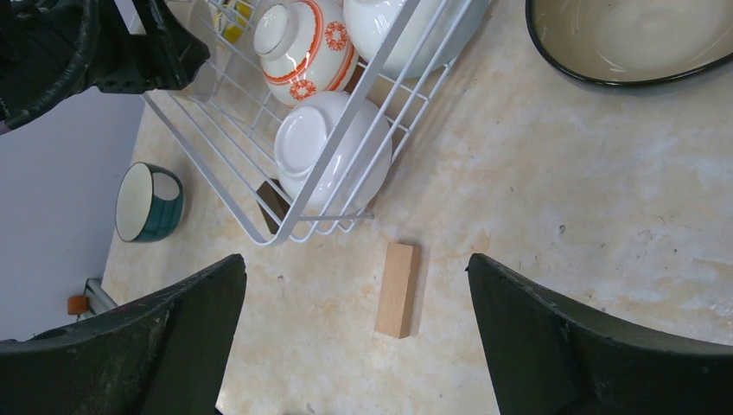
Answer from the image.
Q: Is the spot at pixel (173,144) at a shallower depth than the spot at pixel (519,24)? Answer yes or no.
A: No.
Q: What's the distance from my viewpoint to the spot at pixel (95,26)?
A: Somewhere near 27.9 cm.
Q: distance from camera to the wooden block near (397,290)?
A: The depth is 30.4 cm.
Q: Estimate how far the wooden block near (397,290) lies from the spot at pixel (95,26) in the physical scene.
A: It's about 30.8 cm.
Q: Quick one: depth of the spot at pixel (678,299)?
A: Depth: 21.1 cm.
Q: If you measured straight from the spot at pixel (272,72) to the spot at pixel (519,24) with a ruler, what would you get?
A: Roughly 21.6 cm in a straight line.
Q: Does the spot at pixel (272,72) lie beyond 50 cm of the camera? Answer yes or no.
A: No.
